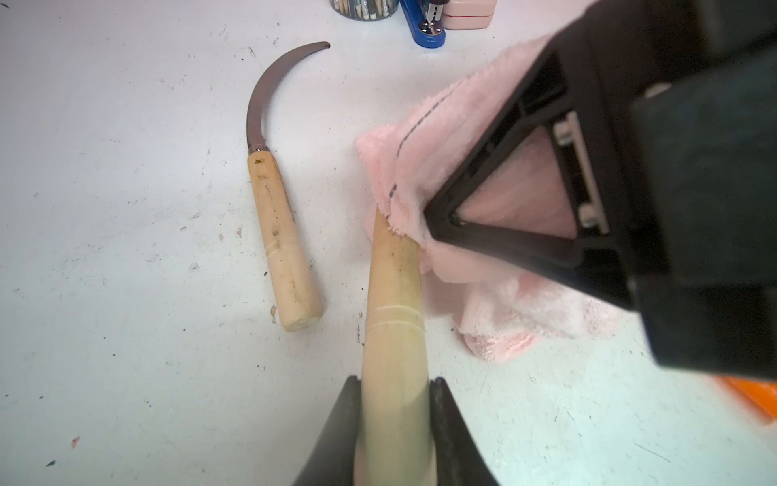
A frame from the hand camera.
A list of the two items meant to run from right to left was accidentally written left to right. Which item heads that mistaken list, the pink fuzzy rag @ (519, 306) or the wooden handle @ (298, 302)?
the wooden handle
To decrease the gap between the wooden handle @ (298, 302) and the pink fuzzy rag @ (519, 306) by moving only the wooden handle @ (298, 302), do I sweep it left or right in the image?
right
